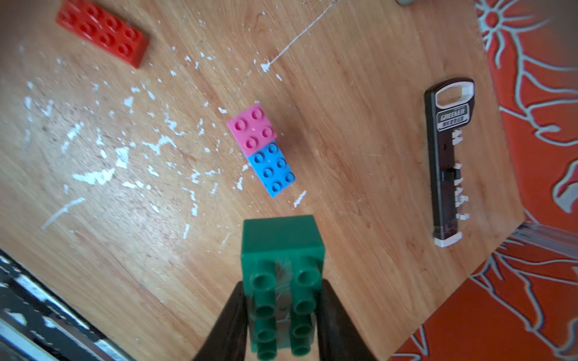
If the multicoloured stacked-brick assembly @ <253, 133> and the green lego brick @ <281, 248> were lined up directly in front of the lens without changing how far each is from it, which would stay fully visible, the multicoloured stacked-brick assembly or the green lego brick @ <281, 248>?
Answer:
The green lego brick.
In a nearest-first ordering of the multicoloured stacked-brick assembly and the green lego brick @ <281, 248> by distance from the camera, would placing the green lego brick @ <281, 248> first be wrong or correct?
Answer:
Correct.
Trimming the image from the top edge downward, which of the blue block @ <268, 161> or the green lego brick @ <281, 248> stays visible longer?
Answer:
The green lego brick.
